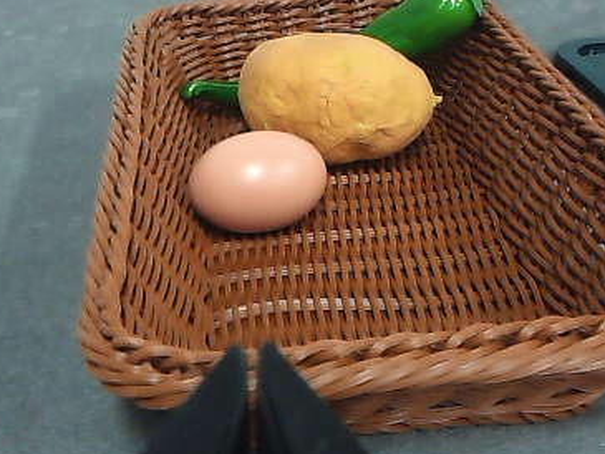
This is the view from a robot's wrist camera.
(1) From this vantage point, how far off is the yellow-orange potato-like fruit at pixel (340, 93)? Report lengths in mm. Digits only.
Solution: 335
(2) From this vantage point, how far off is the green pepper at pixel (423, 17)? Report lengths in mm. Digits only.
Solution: 386
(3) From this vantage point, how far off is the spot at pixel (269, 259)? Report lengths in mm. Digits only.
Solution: 318
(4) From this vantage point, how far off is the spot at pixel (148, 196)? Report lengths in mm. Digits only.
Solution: 284
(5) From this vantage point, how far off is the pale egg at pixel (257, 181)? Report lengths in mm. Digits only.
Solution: 308
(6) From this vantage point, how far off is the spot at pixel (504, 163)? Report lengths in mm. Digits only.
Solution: 343
